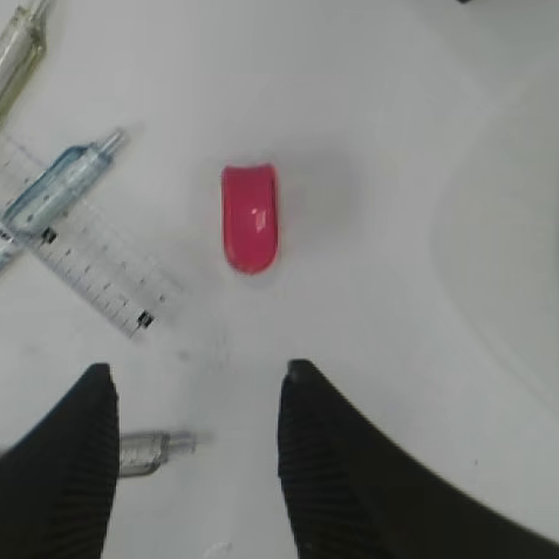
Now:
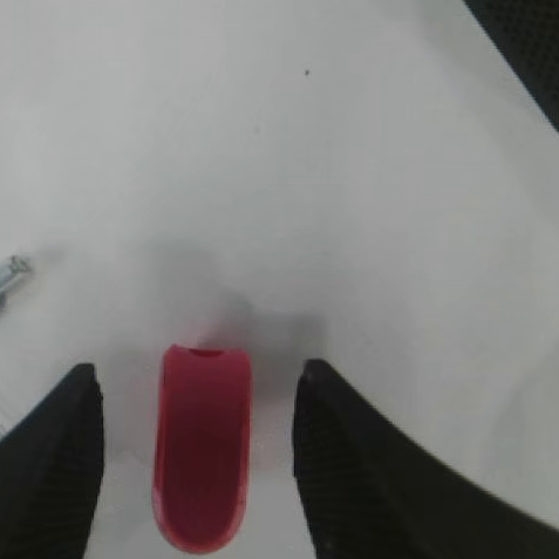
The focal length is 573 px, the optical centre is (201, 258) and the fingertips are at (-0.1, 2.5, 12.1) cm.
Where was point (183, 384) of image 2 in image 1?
[234, 184]
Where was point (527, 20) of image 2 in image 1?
out of view
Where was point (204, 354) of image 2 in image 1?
[246, 168]
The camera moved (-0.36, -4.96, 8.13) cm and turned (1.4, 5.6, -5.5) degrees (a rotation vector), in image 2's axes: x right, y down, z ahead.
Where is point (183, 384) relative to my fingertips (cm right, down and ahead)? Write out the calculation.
In image 1: (234, 184)
Lens distortion: small
Corrected for the turn = (234, 184) rotated by (-1.4, -5.6, 5.5) degrees = (184, 199)
Shift in y = 199 - 384 = -185 px
Pixels from centre = 199 - 258 = -59 px
Depth = (focal length × move down - pixels from centre × move ahead) / shift = (573 × (-4.96) - (-59) × 8.13) / (-185) = (-2842.08 - (-479.67)) / (-185) = -2362.41 / (-185) = 12.8 cm
Right of the camera = (x - centre x) × depth / focal length = (183 - 201) × 12.8 / 573 = -0.4 cm
Down from the camera = (y - centre y) × depth / focal length = (384 - 258) × 12.8 / 573 = 2.8 cm
Offset = (right, down, depth) - fingertips = (-0.4, 2.8, 12.8) - (-0.1, 2.5, 12.1) = (-0.3, 0.3, 0.7) cm
Between the fingers? maybe
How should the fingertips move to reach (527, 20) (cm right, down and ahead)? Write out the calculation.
In image 1: out of view, so can't triangulate
Depth by eye ≈ 12.8 cm
Right of the camera = (x - centre x) × depth / focal length = (527 - 201) × 12.8 / 573 = 7.3 cm
Down from the camera = (y - centre y) × depth / focal length = (20 - 258) × 12.8 / 573 = -5.3 cm
Offset = (right, down, depth) - fingertips = (7.3, -5.3, 12.8) - (-0.1, 2.5, 12.1) = (7.4, -7.8, 0.7) cm
Between the fingers? no
